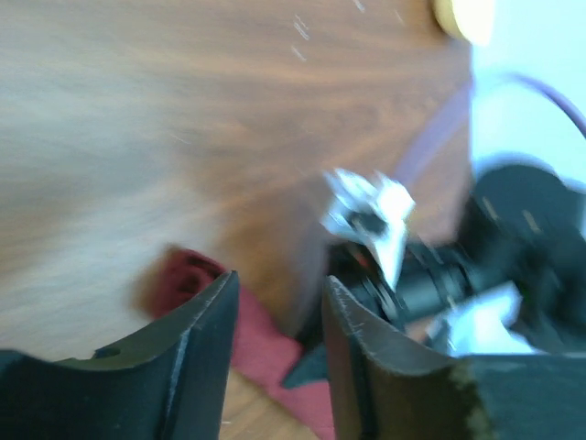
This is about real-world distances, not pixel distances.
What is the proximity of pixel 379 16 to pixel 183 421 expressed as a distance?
1.386 ft

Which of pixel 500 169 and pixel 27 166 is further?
pixel 500 169

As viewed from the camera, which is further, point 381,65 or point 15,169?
point 381,65

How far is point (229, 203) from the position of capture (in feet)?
0.87

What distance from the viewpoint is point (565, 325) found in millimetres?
236

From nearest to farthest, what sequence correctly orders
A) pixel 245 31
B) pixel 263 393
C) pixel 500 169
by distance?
pixel 500 169 → pixel 245 31 → pixel 263 393

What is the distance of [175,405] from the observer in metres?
0.07

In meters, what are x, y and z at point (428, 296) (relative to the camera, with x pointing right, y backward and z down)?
(0.093, -0.254, 0.053)

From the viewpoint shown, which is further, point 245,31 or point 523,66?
point 523,66

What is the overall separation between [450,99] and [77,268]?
0.55 metres

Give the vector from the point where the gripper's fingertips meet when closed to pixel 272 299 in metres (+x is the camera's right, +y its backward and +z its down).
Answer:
(-0.015, -0.163, 0.042)

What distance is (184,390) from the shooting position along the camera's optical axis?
72mm

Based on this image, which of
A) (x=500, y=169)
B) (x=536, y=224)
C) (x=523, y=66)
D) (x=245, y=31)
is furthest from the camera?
(x=523, y=66)

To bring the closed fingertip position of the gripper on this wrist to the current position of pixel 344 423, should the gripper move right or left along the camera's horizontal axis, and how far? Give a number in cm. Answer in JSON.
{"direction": "right", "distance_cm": 1.8}

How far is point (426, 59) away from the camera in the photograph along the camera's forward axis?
1.560ft

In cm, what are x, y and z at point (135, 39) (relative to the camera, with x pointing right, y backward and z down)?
(-9.4, -20.3, -10.5)

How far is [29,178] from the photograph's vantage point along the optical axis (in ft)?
0.57

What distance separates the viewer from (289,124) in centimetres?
30.2

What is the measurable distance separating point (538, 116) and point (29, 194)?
2.395ft

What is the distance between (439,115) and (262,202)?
1.215ft

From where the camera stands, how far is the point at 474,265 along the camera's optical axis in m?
0.25

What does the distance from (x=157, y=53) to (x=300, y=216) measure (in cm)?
17.2

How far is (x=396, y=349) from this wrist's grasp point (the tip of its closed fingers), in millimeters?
78

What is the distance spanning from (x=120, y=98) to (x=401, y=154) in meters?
0.35

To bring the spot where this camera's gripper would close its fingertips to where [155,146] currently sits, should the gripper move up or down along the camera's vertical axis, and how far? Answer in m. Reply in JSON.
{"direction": "up", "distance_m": 0.072}

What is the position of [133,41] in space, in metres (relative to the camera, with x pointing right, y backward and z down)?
(-0.095, -0.202, -0.103)

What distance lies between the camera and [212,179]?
25.2 centimetres
